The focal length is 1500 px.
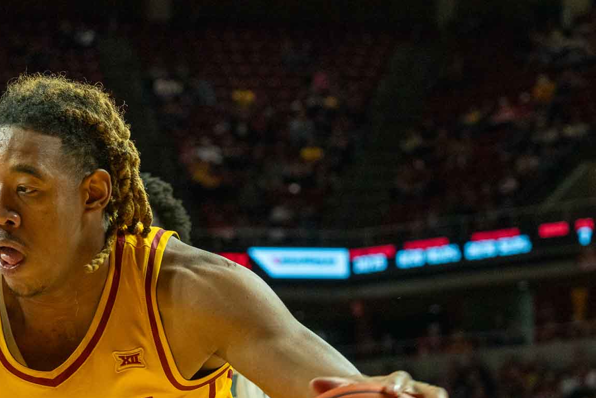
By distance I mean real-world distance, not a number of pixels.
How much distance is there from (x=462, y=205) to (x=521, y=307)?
2.53 m

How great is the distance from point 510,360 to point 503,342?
34.7 inches

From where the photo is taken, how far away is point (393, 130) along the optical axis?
28908 mm

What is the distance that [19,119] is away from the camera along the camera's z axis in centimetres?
352

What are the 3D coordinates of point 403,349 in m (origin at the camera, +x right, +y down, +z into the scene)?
(1.79, 2.56, 25.56)

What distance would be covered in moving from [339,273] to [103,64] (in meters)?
6.76

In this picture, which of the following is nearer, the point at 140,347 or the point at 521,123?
the point at 140,347

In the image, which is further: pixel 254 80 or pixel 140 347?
pixel 254 80

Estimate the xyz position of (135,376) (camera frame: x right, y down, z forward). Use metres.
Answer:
(-0.38, 0.41, 3.46)

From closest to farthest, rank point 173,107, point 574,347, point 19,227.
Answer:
point 19,227 < point 574,347 < point 173,107

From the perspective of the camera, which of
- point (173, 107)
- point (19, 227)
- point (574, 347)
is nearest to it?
point (19, 227)

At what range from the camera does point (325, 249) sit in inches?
1000

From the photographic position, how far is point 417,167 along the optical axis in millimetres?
27143

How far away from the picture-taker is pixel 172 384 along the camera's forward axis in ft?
11.5

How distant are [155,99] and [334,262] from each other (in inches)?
204

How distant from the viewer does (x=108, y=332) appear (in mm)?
3475

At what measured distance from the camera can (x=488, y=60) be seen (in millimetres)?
29790

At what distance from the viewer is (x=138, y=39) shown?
29.9 m

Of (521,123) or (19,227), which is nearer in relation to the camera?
(19,227)

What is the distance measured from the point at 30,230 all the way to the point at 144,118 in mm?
24499

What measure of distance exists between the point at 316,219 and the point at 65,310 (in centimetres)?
2280

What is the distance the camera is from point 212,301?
344cm

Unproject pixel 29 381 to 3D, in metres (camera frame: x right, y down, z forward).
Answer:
(-0.62, 0.42, 3.46)
